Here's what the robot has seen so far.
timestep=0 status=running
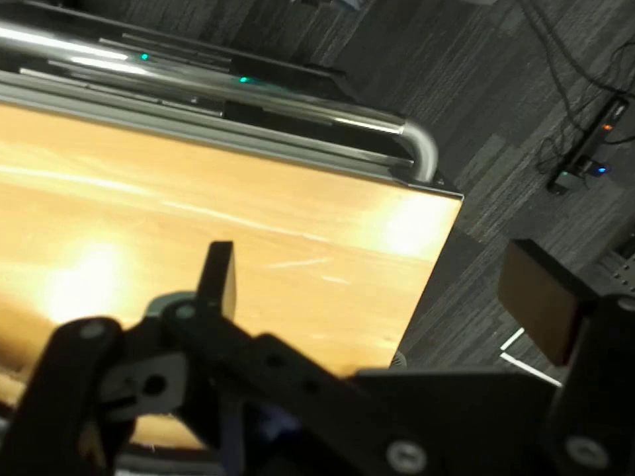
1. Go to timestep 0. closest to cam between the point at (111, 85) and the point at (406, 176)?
The point at (111, 85).
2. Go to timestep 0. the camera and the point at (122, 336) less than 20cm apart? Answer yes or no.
Yes.
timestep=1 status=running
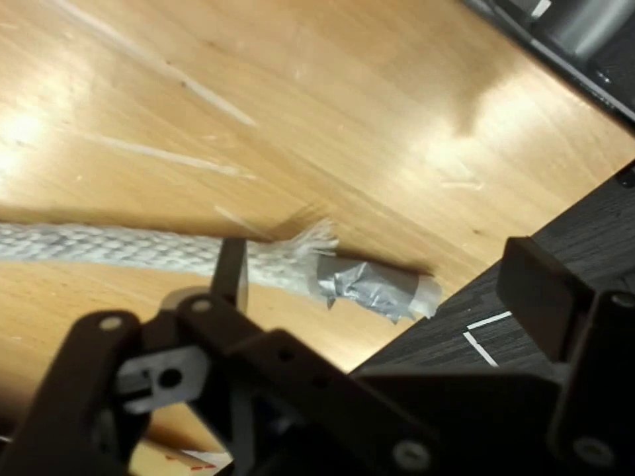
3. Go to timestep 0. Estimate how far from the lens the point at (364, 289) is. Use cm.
56.2cm.
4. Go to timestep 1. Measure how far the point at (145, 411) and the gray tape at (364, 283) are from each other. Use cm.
12.1cm.
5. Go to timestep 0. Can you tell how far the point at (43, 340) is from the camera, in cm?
52.7cm.
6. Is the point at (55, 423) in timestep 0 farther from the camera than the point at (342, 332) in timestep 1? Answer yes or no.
No.
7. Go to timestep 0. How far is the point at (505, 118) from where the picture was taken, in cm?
152.8cm.
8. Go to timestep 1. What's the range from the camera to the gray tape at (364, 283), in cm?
21.4cm.
